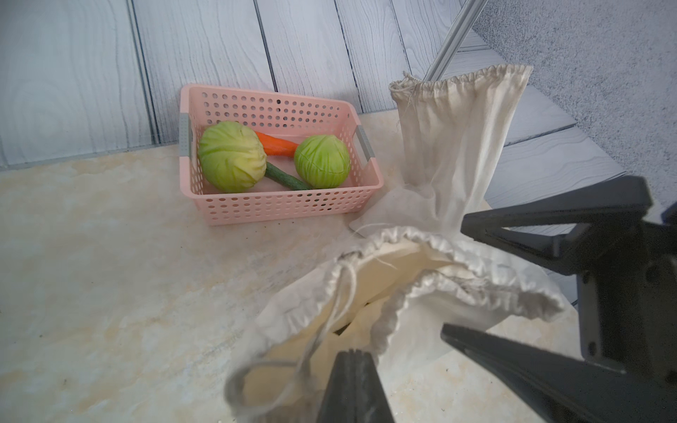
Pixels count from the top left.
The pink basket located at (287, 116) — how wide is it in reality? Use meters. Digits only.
0.28
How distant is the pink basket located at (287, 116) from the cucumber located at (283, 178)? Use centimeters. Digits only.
13
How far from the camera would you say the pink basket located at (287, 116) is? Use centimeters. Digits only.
45
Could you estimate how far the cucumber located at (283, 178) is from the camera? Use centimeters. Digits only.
40
